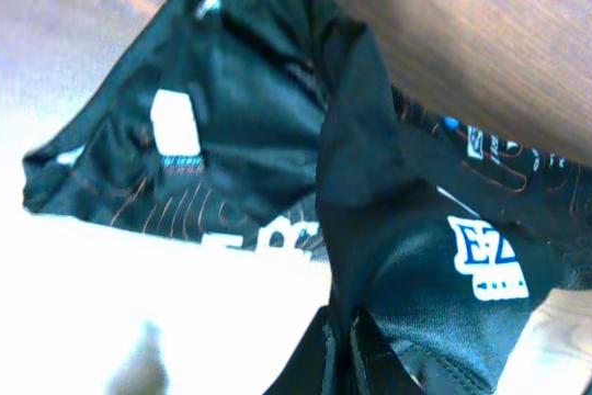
The longest measurement of the white label located at (175, 132) is around 0.044 meters.
Side to side, the width of the white label located at (175, 132) is about 0.028 meters.
